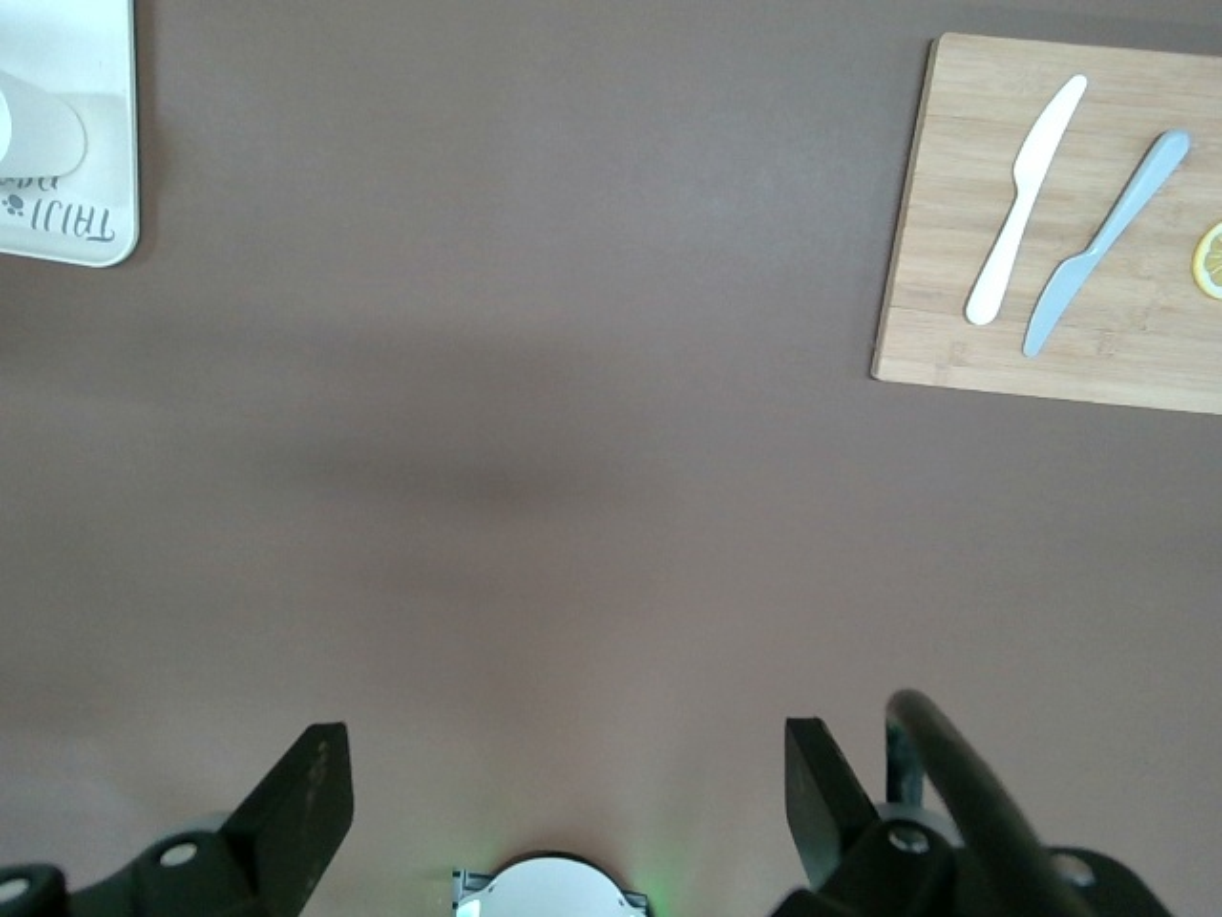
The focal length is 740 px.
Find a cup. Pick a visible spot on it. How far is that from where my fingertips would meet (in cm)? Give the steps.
Where the fingertips would meet: at (566, 730), depth ≈ 16.4 cm
Cup: at (41, 125), depth ≈ 49.0 cm
Forward = object depth − fingertip depth = 49.0 − 16.4 = 32.6 cm
Right of the fingertips ≈ -37.3 cm
Down from the fingertips ≈ -28.5 cm
Total distance = √(forward² + right² + down²) = √(32.6² + (-37.3)² + (-28.5)²) = 57.2 cm
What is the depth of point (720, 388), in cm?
57.5
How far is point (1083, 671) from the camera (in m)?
0.63
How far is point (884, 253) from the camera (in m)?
0.55
